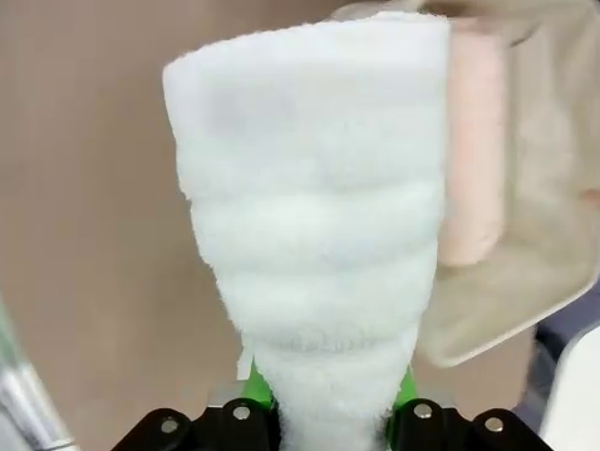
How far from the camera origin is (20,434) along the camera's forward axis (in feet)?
1.61

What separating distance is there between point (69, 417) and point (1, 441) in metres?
0.23

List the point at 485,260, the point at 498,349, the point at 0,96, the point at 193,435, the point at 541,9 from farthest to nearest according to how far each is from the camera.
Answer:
the point at 498,349
the point at 485,260
the point at 541,9
the point at 0,96
the point at 193,435

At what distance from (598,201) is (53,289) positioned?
1.630 feet

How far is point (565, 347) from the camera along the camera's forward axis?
2.172 feet

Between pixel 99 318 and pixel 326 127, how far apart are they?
0.34 meters

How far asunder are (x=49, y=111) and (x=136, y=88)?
0.07 metres

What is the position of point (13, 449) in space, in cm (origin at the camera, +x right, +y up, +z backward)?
(-40.8, -30.1, -48.5)

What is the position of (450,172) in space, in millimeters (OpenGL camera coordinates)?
(120, 43, -349)

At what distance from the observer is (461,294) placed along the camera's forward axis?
0.41 m

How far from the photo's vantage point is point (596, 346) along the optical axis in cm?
67.9

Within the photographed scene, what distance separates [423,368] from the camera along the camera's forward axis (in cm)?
51.0

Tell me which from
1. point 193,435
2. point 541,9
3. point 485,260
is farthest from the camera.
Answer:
point 485,260

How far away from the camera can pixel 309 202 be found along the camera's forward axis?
3.72 inches

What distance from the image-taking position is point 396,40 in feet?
0.28

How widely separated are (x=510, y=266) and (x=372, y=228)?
40.0cm

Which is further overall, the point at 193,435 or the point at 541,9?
the point at 541,9

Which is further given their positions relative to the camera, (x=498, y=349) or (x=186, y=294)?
(x=498, y=349)

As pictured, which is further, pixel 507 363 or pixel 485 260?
pixel 507 363

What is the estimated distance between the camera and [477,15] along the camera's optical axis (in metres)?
0.34

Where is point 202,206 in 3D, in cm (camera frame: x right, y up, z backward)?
(-2.3, 0.4, -10.3)

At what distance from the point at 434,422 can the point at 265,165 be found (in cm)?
7.3

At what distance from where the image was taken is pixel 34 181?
31.2cm
